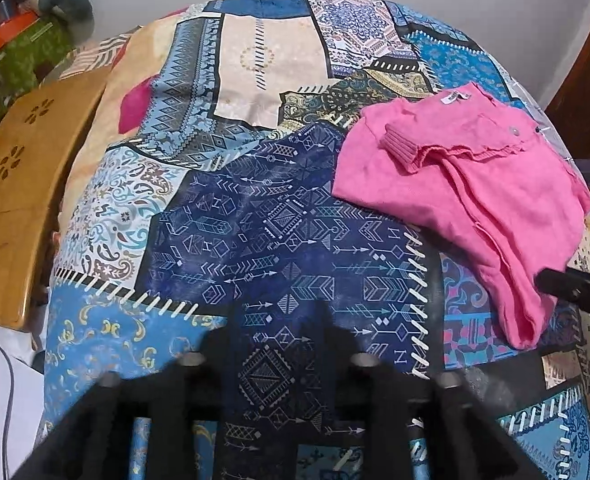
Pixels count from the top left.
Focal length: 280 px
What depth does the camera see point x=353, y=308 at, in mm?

152 mm, roughly.

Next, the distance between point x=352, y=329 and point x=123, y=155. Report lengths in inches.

Best guess: 9.7 in.

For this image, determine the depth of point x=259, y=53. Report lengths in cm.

The camera is 35.9 cm from point x=259, y=53.

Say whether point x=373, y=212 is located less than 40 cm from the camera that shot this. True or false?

True.

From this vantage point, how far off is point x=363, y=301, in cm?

15.4 cm from the camera.

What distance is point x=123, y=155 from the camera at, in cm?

The camera is 22.1 cm from point x=123, y=155.

